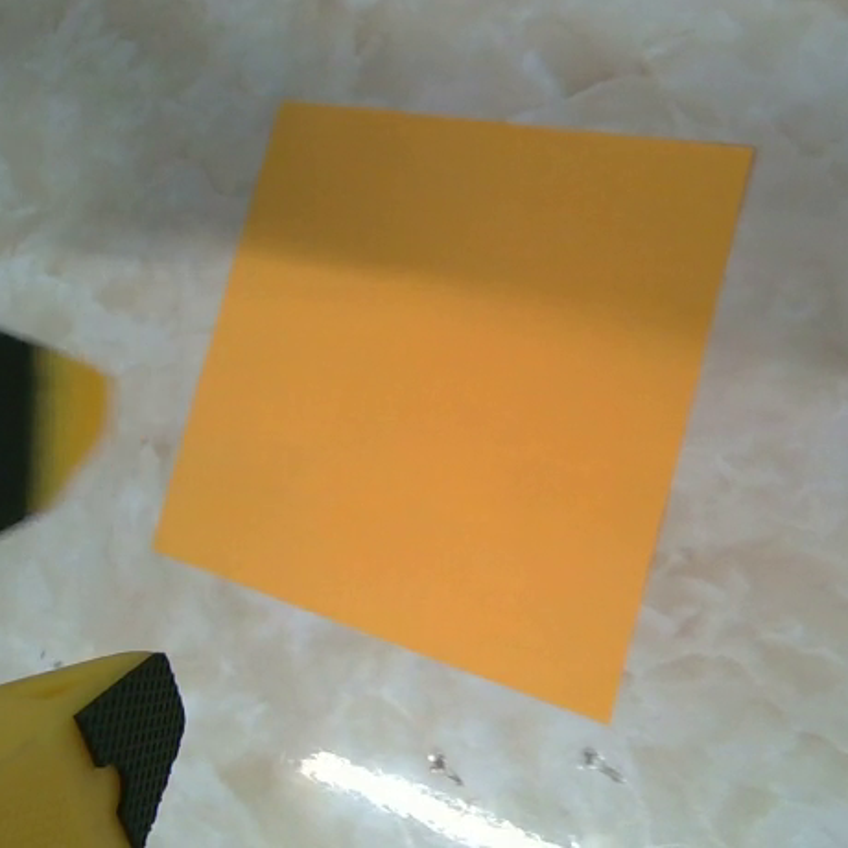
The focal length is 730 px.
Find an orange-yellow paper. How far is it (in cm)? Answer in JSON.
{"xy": [439, 419], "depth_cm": 26.6}
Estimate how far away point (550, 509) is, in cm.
24.9
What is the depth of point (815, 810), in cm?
21.3
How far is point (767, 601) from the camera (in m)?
0.23
